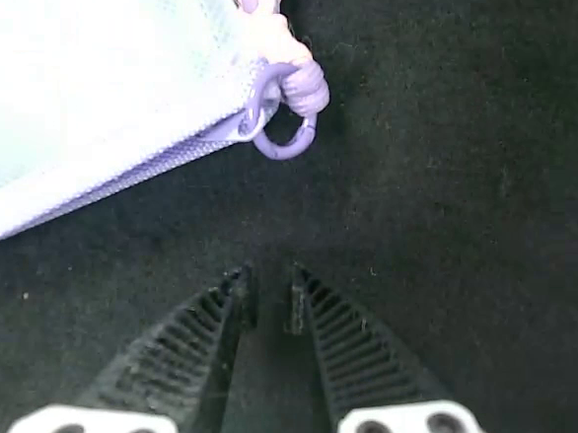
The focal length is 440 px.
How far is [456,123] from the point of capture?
0.490ft

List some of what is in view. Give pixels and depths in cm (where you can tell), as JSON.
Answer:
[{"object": "pouch", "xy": [101, 97], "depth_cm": 14.3}, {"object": "purple ring", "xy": [282, 139]}]

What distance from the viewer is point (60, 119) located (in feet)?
0.467

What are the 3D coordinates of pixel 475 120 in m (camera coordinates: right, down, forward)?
(0.063, -0.032, 0.149)

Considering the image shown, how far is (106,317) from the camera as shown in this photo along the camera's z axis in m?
0.147

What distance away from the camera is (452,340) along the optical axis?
14.4 cm

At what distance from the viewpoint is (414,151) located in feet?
0.488

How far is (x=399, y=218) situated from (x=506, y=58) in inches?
2.59

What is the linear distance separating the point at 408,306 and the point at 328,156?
0.056 meters

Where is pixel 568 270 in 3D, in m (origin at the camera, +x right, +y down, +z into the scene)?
(0.093, 0.018, 0.145)

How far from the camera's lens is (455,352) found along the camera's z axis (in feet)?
0.473

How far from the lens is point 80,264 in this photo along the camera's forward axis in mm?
148

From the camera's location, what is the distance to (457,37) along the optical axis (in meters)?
0.151

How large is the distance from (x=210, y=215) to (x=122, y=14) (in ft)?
0.227

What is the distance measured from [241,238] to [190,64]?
5.7cm
